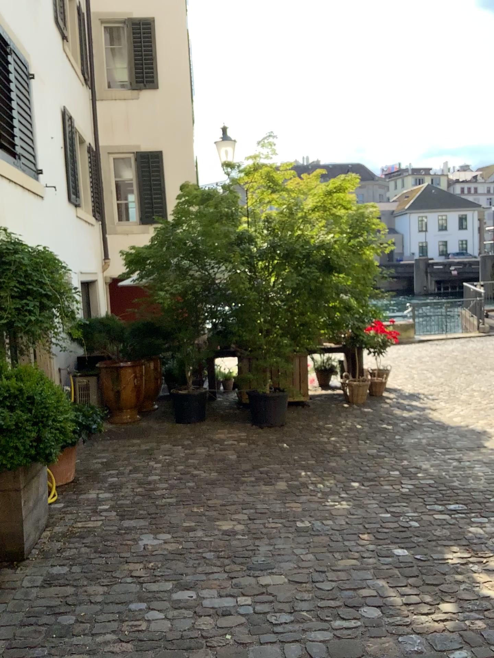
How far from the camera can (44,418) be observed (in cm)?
326

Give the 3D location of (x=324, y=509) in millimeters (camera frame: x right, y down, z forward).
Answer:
(530, 1267, 3842)

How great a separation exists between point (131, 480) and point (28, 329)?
1.49 meters

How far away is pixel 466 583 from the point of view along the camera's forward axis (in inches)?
111

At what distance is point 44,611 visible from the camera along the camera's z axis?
2621 mm

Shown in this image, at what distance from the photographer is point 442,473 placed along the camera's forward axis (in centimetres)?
448

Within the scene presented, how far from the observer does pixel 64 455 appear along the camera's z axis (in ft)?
14.5

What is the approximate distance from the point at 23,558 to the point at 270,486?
188 centimetres

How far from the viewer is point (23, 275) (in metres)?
4.22

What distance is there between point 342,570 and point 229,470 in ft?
6.27

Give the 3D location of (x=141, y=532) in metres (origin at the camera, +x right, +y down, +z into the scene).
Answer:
(-0.68, 1.30, 3.50)

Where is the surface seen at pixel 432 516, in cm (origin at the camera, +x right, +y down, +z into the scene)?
(122, 125, 365)

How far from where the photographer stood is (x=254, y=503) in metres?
3.97

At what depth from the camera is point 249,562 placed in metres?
3.07

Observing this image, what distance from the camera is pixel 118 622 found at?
8.29 feet

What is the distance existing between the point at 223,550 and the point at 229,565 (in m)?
0.19
